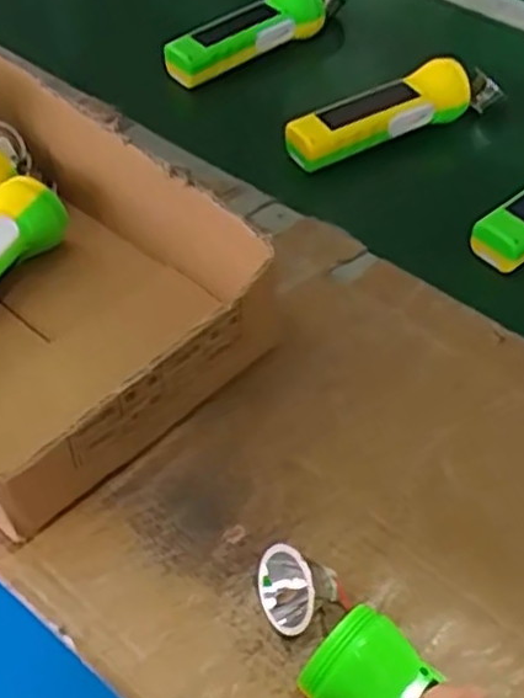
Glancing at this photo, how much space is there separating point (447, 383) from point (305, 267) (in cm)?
14.1

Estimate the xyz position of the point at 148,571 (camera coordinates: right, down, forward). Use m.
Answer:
(-0.061, 0.119, 0.417)

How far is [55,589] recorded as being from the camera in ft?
1.346

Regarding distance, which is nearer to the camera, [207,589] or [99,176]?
[207,589]

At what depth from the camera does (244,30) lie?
0.749 meters

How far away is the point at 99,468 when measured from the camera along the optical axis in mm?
437

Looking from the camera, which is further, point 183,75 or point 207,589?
point 183,75

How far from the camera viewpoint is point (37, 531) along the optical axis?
427 mm

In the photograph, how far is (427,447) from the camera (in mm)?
467

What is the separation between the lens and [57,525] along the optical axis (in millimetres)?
435

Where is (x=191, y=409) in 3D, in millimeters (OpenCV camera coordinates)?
(-43, 37, 477)

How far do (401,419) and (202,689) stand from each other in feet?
0.652

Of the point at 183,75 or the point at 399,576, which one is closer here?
the point at 399,576

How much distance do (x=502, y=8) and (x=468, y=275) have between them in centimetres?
31.0

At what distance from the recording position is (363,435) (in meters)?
0.473

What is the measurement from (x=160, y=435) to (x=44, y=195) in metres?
0.188

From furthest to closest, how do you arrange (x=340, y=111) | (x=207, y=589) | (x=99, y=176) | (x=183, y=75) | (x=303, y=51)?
(x=303, y=51), (x=183, y=75), (x=340, y=111), (x=99, y=176), (x=207, y=589)

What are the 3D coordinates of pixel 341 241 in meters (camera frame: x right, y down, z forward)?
(0.059, -0.079, 0.590)

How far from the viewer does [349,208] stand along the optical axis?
0.792 m

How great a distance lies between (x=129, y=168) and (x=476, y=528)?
0.323 m

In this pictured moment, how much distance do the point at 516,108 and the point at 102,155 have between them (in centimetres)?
53.7

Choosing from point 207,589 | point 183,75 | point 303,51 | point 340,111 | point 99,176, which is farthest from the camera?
point 303,51

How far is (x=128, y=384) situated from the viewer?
0.413m
